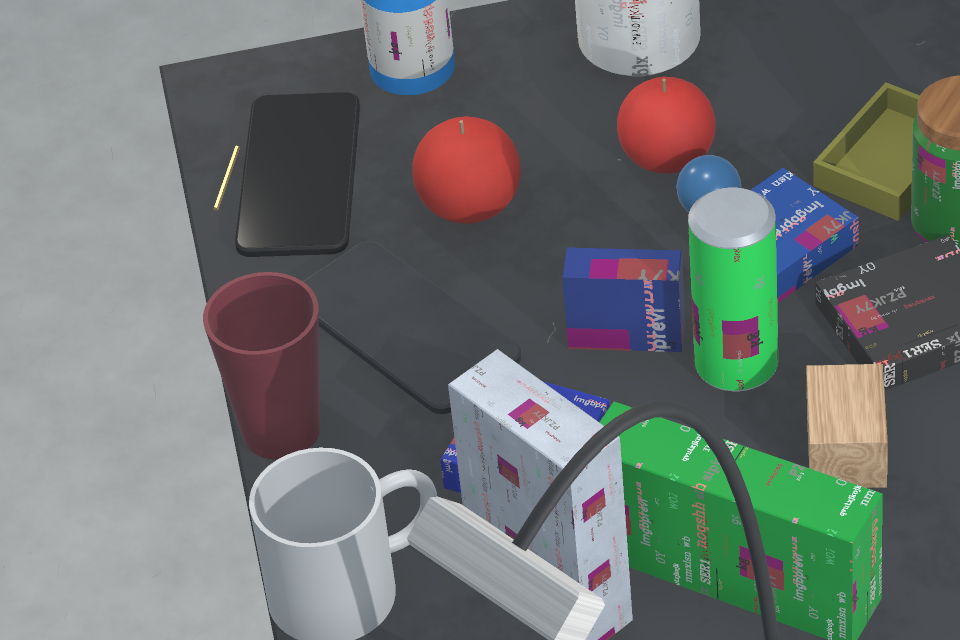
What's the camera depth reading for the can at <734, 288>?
Roughly 2.02 m.
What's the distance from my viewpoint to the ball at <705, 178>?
Roughly 2.18 m.
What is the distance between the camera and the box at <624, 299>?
Roughly 2.09 m.
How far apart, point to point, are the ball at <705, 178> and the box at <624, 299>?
Roughly 0.13 m.
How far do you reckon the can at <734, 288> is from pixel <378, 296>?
Roughly 0.26 m.
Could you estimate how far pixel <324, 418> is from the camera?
Roughly 2.11 m.
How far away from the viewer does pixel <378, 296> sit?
Roughly 2.17 m.
